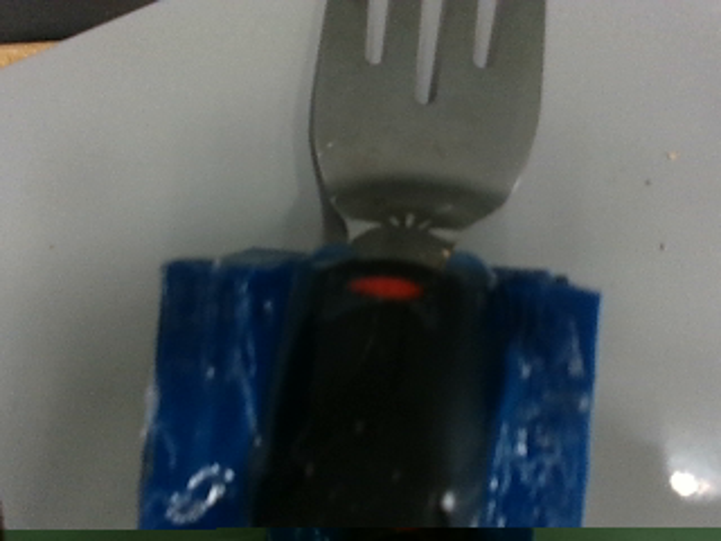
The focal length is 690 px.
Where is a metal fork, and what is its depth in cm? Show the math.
Pixel: (420, 113)
Endpoints: (312, 132), (535, 132)
Apparent size = 535 - 312 = 223 px
Physical size ≈ 4.2 cm
Depth = focal length × physical size / apparent size = 690 × 4.2 / 223 = 13.0 cm
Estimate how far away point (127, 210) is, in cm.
13.4
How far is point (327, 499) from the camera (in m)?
0.07
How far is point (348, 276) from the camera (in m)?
0.09
